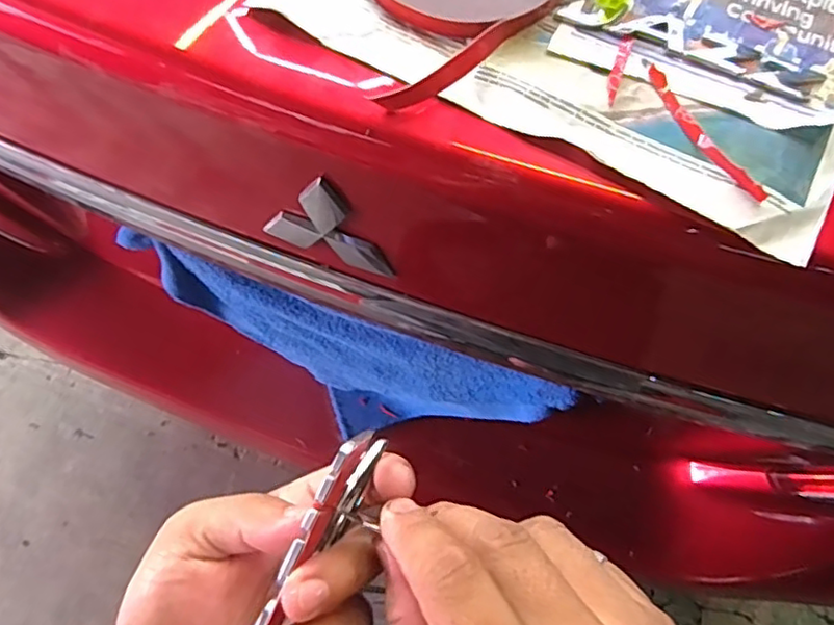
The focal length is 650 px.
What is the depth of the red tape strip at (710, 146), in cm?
32.3
